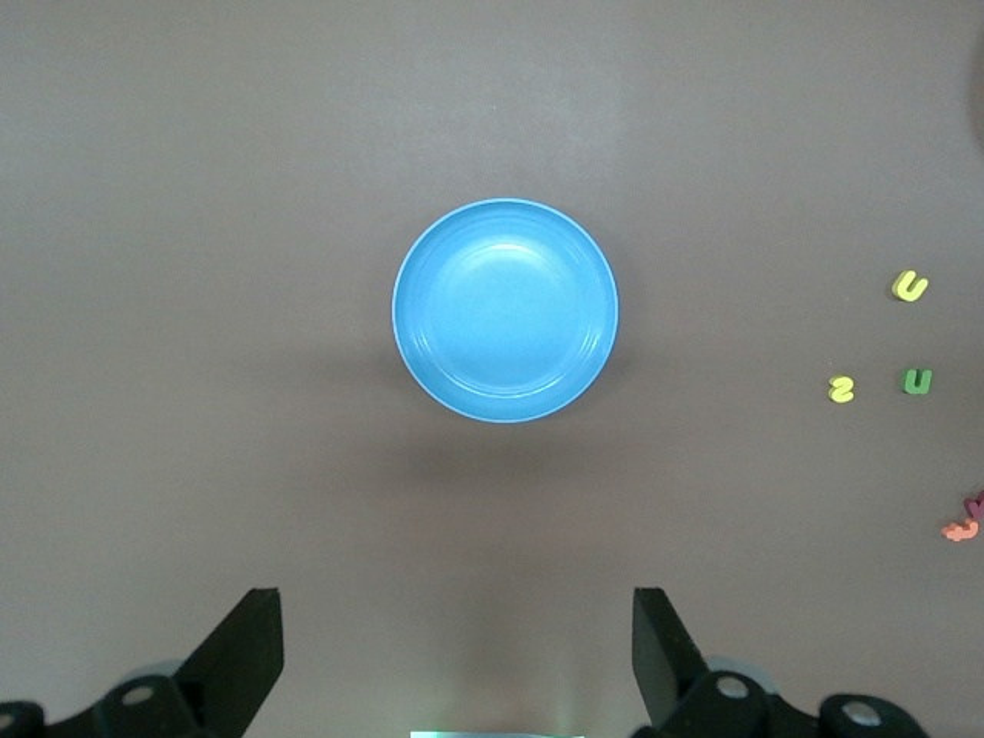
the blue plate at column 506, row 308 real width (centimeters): 19.7
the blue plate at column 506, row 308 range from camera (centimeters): 53.6
